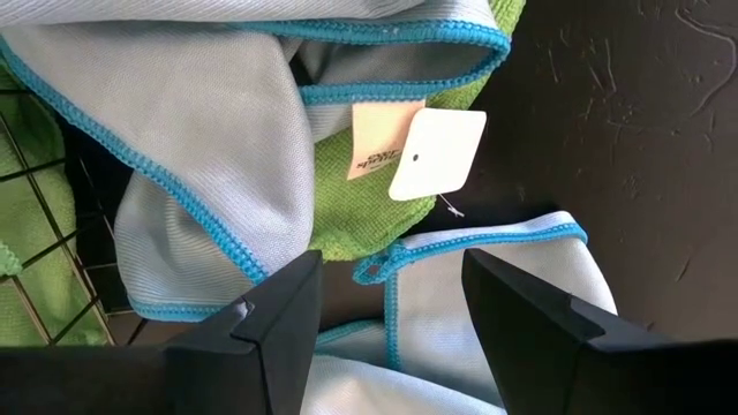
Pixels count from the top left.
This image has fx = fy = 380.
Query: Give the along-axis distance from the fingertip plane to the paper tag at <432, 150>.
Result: I'd say 4.2 cm.
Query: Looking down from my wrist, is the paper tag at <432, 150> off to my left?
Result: no
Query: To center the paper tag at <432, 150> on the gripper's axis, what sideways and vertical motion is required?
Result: You'd move 1.4 cm to the right and 2.7 cm up.
